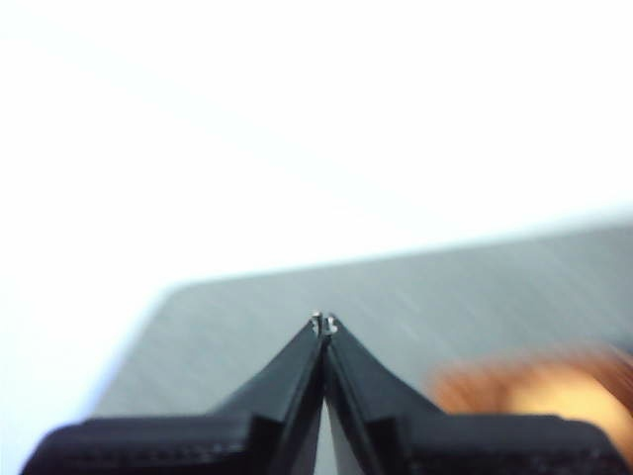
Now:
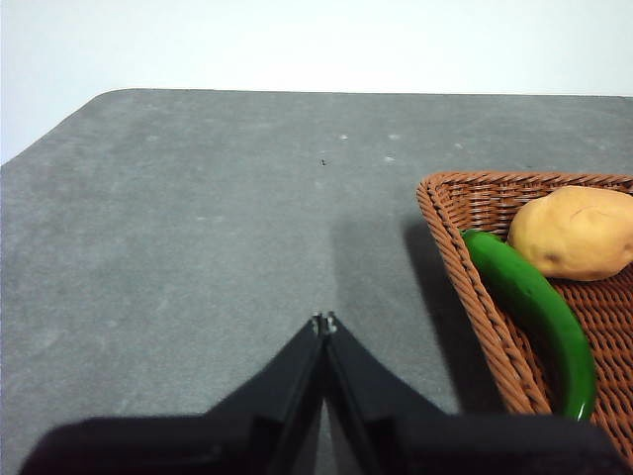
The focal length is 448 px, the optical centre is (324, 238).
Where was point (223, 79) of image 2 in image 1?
[251, 261]
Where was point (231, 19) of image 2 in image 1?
[253, 216]
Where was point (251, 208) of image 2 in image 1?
hidden
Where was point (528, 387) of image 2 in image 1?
out of view
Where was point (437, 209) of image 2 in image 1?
hidden
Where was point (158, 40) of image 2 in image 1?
[197, 241]
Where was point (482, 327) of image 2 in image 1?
out of view
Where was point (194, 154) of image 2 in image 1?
[237, 347]
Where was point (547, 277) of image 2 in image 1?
hidden
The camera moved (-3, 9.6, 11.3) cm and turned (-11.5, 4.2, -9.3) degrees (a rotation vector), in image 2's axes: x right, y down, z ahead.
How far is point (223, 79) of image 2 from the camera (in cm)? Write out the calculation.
Match in image 1: (251, 261)
Lens distortion: small
Without the rotation = (251, 261) rotated by (11.5, -4.2, 9.3) degrees = (220, 155)
Disparity in y = 155 - 79 = 76 px
Pixels from centre = 155 - 238 = -83 px
Depth = (focal length * move down - pixels from centre * move ahead) / disparity = (448 * 9.6 - (-83) * 11.3) / 76 = (4300.8 - (-937.9)) / 76 = 5238.7 / 76 = 68.9 cm
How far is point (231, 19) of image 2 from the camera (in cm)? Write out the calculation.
Match in image 1: (253, 216)
Lens distortion: small
Without the rotation = (253, 216) rotated by (11.5, -4.2, 9.3) degrees = (228, 108)
Disparity in y = 108 - 19 = 89 px
Pixels from centre = 108 - 238 = -130 px
Depth = (focal length * move down - pixels from centre * move ahead) / disparity = (448 * 9.6 - (-130) * 11.3) / 89 = (4300.8 - (-1469)) / 89 = 5769.8 / 89 = 64.8 cm
